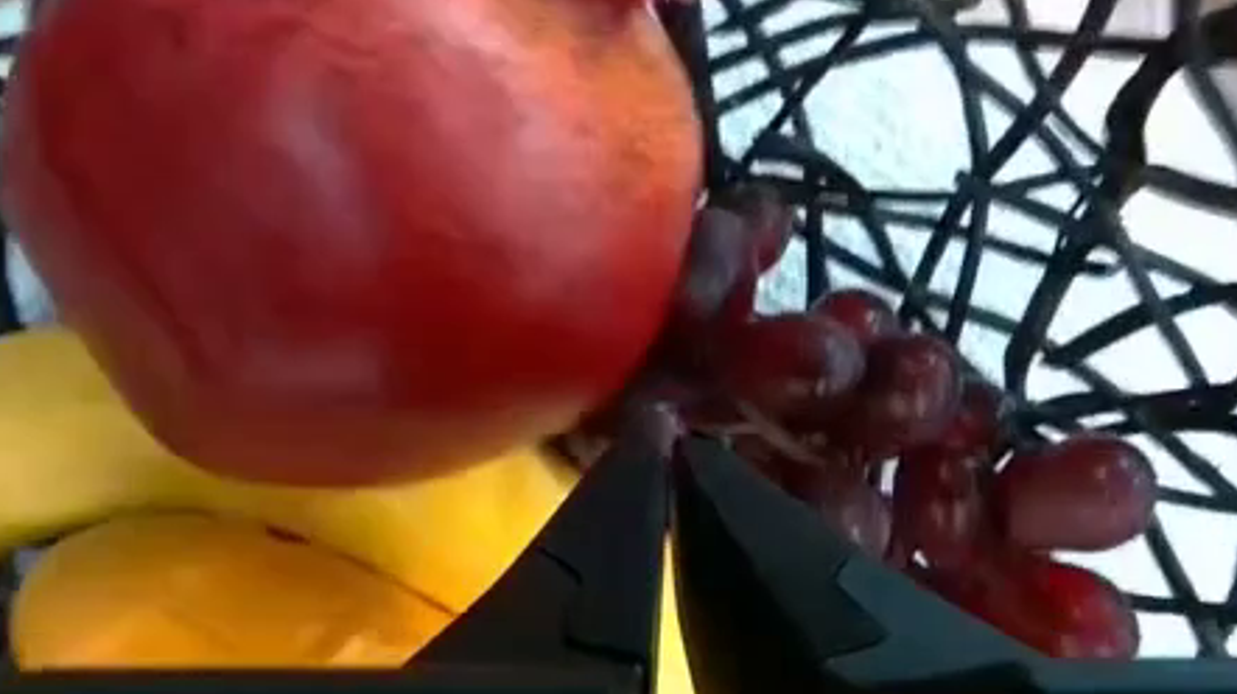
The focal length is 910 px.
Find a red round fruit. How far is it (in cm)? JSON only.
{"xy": [1078, 485], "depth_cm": 14.9}
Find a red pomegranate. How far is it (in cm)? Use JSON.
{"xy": [351, 135], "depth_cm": 9.2}
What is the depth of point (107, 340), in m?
0.11
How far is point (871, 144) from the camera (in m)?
0.21
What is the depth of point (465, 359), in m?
0.11
